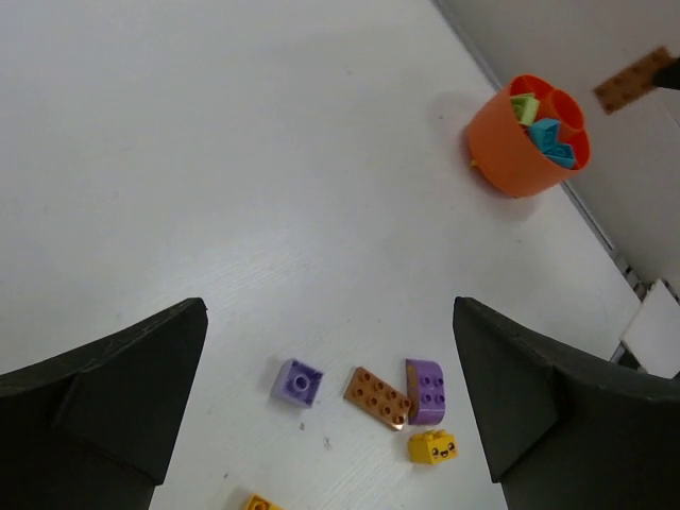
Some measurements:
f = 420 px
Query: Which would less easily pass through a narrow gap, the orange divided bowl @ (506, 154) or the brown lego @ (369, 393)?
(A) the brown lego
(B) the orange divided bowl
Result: B
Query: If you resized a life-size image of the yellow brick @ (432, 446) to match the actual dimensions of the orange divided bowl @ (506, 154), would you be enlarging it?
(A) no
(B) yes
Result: B
